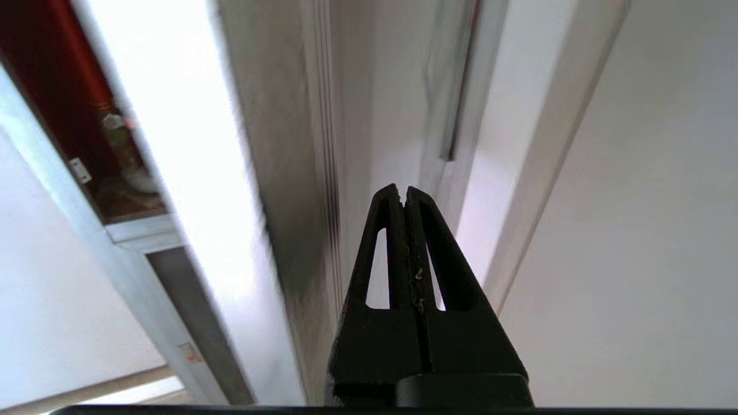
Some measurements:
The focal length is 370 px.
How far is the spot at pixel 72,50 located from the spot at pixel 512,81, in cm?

roughly 61.9 cm

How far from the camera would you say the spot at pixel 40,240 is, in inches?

roughly 31.7 in

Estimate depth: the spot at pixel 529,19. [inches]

roughly 19.2 in

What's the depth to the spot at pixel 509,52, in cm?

roughly 54.1 cm

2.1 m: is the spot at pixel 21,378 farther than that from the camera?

no

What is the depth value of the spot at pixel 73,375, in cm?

roughly 109.2 cm

